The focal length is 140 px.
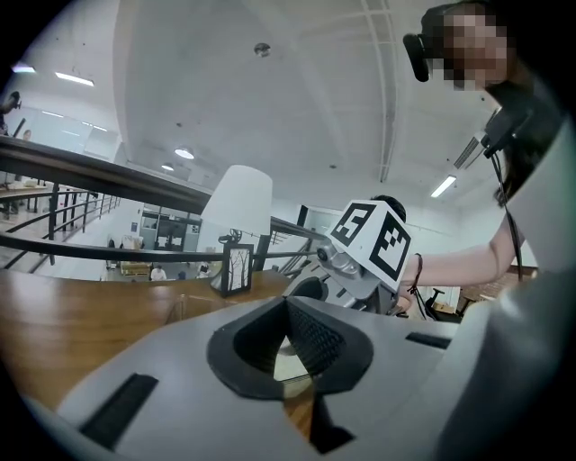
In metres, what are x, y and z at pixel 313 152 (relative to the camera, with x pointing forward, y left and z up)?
(3.286, -0.734, 2.055)

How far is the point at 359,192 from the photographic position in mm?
4071

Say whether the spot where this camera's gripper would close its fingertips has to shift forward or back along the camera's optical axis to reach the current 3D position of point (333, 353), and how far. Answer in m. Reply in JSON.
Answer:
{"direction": "back", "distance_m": 0.054}

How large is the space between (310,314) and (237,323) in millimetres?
44

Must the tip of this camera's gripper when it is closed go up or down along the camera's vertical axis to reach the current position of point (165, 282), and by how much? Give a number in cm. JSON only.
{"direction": "down", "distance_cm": 8.6}

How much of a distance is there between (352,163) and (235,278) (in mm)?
4015

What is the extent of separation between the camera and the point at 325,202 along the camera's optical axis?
4810mm

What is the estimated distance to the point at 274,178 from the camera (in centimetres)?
498.4

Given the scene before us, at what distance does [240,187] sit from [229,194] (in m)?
0.036

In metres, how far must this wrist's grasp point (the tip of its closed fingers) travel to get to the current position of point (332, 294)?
0.050

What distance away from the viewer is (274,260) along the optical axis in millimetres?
3544

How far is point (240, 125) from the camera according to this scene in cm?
271.2

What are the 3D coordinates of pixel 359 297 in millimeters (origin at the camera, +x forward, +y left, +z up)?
(110, -68, -63)

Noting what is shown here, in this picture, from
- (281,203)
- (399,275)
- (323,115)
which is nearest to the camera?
(399,275)

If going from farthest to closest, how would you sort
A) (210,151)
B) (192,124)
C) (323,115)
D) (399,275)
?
1. (210,151)
2. (192,124)
3. (323,115)
4. (399,275)

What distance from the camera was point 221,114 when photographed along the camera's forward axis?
2.378 m

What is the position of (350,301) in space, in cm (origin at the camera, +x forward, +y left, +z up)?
(11.3, -6.1, -6.8)

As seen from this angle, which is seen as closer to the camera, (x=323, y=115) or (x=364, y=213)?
(x=364, y=213)

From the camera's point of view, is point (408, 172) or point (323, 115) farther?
point (408, 172)

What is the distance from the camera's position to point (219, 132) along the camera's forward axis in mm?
2950

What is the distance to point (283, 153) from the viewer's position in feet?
11.648

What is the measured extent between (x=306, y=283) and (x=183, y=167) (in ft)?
21.695

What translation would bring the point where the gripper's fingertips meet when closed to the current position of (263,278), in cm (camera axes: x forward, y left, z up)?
(45.0, 10.5, -15.6)

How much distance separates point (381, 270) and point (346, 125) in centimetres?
319.6

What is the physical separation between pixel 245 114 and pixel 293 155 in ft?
5.465

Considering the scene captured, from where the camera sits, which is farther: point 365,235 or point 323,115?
point 323,115

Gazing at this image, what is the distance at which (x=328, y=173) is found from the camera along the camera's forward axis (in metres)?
4.069
